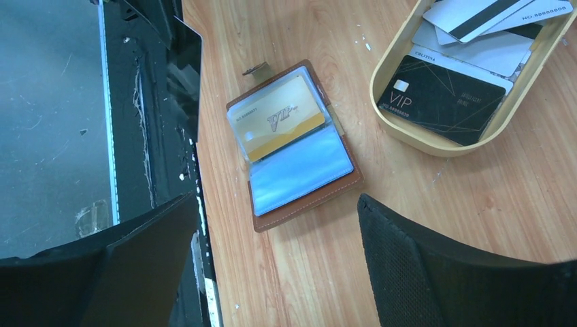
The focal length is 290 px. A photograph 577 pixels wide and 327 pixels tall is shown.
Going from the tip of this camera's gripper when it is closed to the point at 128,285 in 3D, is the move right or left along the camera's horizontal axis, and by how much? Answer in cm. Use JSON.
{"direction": "left", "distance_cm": 4.1}

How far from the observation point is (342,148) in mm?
250

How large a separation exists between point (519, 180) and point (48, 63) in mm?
629

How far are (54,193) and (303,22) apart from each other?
0.402 m

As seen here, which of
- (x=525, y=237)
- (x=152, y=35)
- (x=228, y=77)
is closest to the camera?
(x=525, y=237)

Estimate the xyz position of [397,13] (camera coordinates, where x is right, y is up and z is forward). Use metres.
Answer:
(0.109, 0.144, 0.284)

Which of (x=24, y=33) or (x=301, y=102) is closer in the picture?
(x=301, y=102)

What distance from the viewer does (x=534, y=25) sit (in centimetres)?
23.3

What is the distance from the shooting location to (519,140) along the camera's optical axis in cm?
23.3

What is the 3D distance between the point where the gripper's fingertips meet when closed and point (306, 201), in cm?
9.5

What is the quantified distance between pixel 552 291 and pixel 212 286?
12.02 inches

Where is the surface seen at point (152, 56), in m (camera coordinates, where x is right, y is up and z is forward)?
(-0.177, 0.139, 0.385)

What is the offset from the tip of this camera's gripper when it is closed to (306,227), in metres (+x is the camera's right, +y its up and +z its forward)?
(0.026, -0.043, 0.130)

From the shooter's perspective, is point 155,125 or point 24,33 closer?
point 155,125

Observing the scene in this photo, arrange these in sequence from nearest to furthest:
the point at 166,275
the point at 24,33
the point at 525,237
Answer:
the point at 166,275
the point at 525,237
the point at 24,33

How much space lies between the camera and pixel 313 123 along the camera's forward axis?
27.9 centimetres

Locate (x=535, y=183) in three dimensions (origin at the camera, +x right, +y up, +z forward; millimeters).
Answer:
(193, -17, 224)

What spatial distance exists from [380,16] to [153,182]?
311 mm

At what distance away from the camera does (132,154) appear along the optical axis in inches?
14.41

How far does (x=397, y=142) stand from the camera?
0.867 feet

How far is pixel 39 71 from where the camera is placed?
1.520 feet

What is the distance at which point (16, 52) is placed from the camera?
0.494 meters

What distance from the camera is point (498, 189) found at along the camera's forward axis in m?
0.232

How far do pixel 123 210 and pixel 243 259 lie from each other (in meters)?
0.172

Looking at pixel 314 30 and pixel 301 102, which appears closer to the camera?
pixel 301 102

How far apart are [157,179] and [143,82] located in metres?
0.133

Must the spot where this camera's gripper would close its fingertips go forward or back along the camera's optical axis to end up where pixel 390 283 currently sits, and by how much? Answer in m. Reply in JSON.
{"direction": "back", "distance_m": 0.048}
